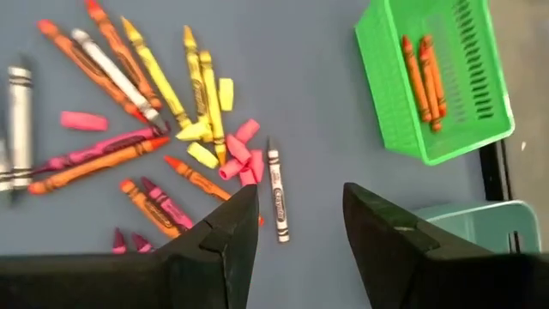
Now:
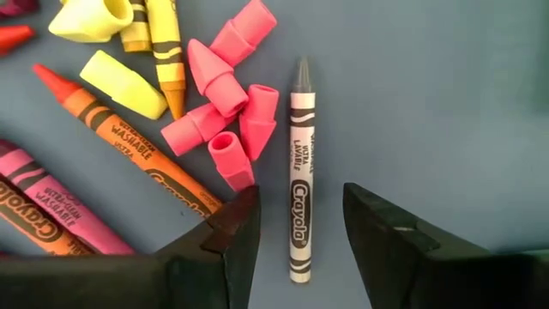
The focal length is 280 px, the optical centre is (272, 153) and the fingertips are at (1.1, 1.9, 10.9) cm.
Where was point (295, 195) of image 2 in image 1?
[276, 195]
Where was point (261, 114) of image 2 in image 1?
[257, 160]
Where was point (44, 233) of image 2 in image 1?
[168, 224]
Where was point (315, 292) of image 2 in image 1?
[293, 247]
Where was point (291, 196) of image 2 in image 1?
[274, 196]
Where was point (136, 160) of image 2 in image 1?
[206, 190]
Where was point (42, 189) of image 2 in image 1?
[167, 204]
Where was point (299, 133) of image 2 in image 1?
[273, 167]
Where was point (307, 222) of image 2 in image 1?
[283, 208]
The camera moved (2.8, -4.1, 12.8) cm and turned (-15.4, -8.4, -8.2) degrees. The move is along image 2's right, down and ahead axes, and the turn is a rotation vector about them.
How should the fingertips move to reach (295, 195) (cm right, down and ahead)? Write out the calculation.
Same point in image 1: (276, 195)
Lens distortion: small
Without the rotation = (276, 195) rotated by (15.4, 8.4, 8.2) degrees = (317, 123)
Shift in y = 123 - 195 = -72 px
Pixels from centre = 123 - 153 = -30 px
Depth = (focal length × move down - pixels from centre × move ahead) / shift = (280 × (-4.1) - (-30) × 12.8) / (-72) = (-1148 - (-384)) / (-72) = -764 / (-72) = 10.6 cm
Right of the camera = (x - centre x) × depth / focal length = (295 - 272) × 10.6 / 280 = 0.9 cm
Down from the camera = (y - centre y) × depth / focal length = (195 - 153) × 10.6 / 280 = 1.6 cm
Offset = (right, down, depth) - fingertips = (0.9, 1.6, 10.6) - (1.1, 1.9, 10.9) = (-0.2, -0.3, -0.3) cm
Between the fingers? yes
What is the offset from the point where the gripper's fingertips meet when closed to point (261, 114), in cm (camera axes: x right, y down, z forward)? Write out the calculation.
Same point in image 1: (257, 160)
Lens distortion: small
Without the rotation = (257, 160) rotated by (15.4, 8.4, 8.2) degrees = (303, 84)
Shift in x = 303 - 261 = 42 px
Pixels from centre = 303 - 272 = 31 px
Depth = (focal length × move right - pixels from centre × move ahead) / shift = (280 × 2.8 - 31 × 12.8) / 42 = (784 - 396.8) / 42 = 387.2 / 42 = 9.2 cm
Right of the camera = (x - centre x) × depth / focal length = (261 - 272) × 9.2 / 280 = -0.4 cm
Down from the camera = (y - centre y) × depth / focal length = (114 - 153) × 9.2 / 280 = -1.3 cm
Offset = (right, down, depth) - fingertips = (-0.4, -1.3, 9.2) - (1.1, 1.9, 10.9) = (-1.5, -3.2, -1.7) cm
Between the fingers? no
